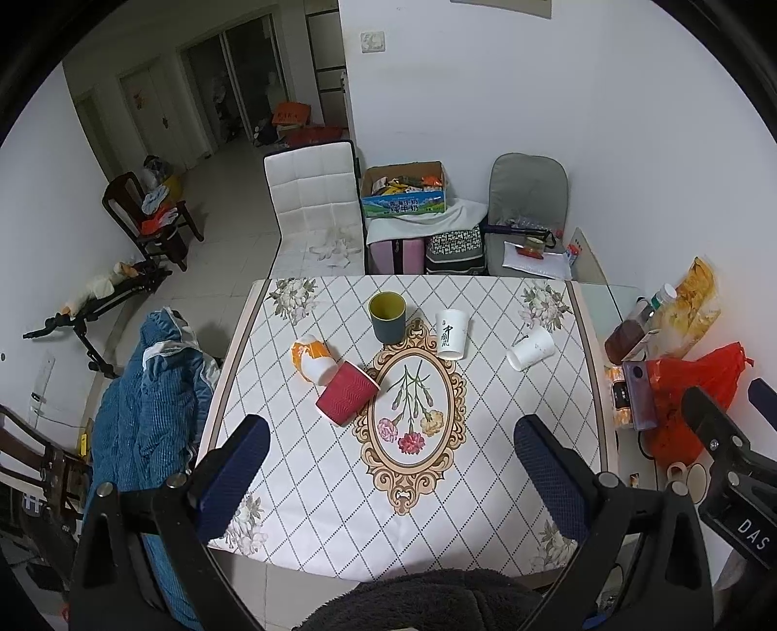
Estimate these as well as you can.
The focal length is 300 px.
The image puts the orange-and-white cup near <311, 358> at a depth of fifty-seven centimetres.
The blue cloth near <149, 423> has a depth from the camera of seventy-eight centimetres.
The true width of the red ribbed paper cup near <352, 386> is eight centimetres.
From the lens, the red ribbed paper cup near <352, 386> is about fifty-three centimetres away.
